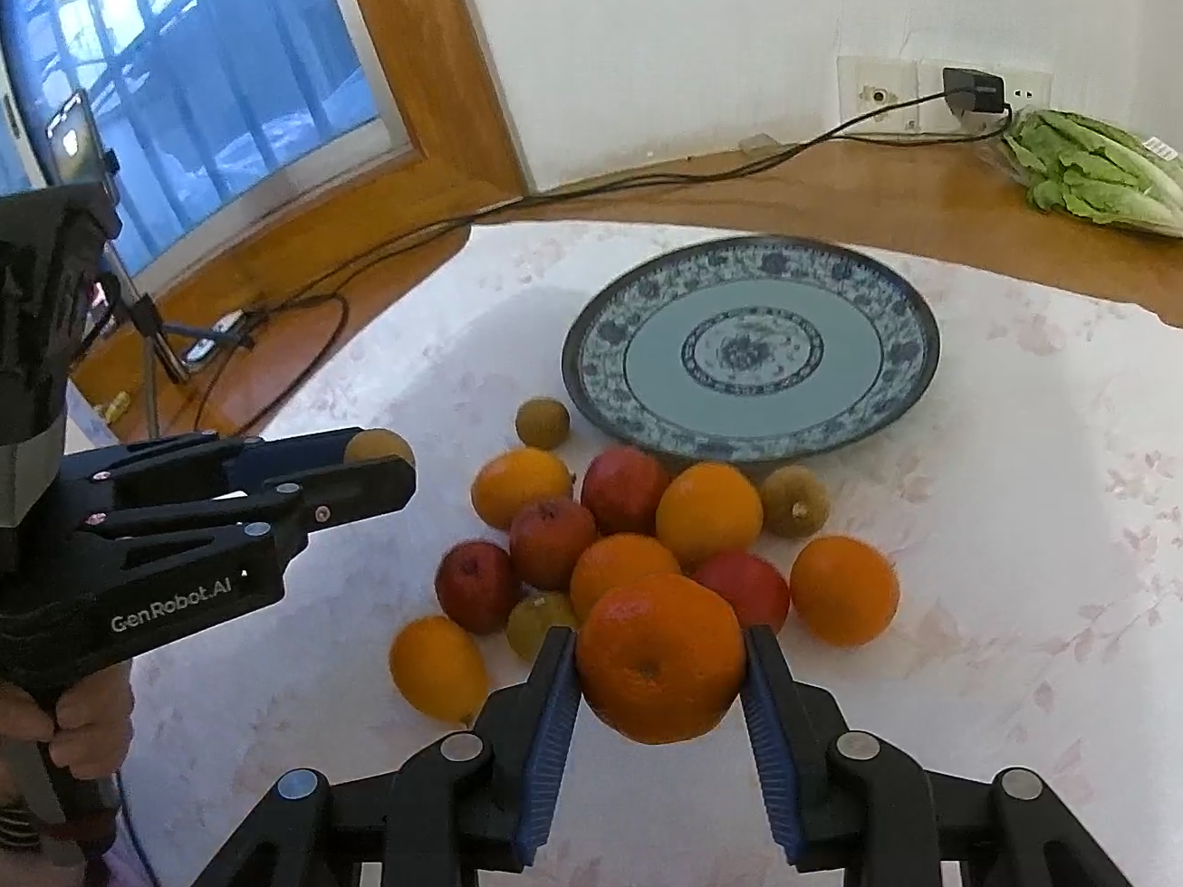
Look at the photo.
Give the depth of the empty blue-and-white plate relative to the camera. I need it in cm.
25.9 centimeters
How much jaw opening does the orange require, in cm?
3.2 centimeters
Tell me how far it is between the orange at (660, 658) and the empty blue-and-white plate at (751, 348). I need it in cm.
19.2 centimeters
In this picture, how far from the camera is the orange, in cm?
10.0 centimeters
